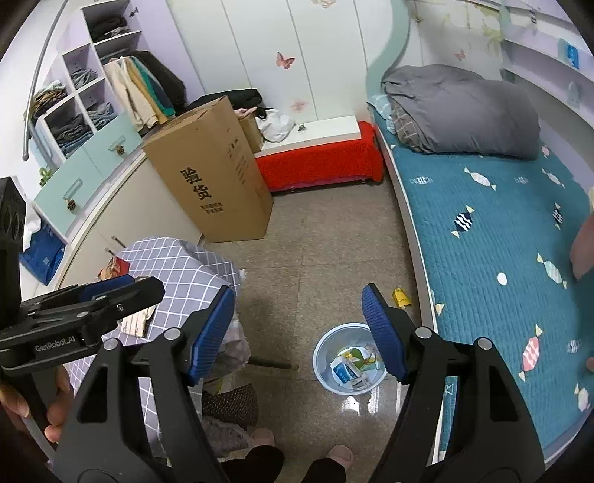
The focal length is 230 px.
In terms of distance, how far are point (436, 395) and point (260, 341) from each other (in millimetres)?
1080

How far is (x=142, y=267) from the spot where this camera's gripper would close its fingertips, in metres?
0.537

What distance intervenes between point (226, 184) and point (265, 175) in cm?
39.2

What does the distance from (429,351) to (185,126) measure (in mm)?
1101

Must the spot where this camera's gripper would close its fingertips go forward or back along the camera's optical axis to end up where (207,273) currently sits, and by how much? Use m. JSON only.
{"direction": "forward", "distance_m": 0.293}

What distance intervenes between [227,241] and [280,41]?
138.4 centimetres

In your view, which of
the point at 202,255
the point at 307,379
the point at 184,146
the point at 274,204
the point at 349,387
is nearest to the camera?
the point at 202,255

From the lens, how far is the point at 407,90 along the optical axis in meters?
0.917

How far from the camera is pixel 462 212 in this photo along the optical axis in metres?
0.657

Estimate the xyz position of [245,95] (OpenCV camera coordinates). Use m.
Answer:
(-0.343, -0.857, 1.258)

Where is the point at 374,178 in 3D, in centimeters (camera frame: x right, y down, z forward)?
(49.1, -33.3, 142.9)

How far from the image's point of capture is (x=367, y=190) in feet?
4.819

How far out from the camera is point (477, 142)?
0.752 meters

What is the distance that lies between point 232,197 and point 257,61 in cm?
94.1

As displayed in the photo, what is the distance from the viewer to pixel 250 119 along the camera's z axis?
4.211 ft

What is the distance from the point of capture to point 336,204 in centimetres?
145.9

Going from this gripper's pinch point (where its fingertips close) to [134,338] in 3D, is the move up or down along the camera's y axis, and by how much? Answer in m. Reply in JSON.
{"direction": "down", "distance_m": 0.188}

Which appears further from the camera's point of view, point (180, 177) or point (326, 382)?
point (180, 177)

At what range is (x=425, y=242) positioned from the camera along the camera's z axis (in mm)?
640

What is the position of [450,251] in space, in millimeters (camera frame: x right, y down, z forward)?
(458, 66, 584)

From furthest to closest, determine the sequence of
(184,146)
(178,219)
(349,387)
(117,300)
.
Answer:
(178,219) > (184,146) > (349,387) > (117,300)

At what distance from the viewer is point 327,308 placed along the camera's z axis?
3.355 feet

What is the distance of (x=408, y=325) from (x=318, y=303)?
102.1 cm

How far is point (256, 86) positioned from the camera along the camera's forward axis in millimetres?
1347

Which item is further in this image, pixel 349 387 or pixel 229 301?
pixel 349 387

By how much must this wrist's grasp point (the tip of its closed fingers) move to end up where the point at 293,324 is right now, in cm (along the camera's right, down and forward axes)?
(-2.7, 40.6, 88.2)

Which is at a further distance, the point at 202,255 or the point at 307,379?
the point at 307,379
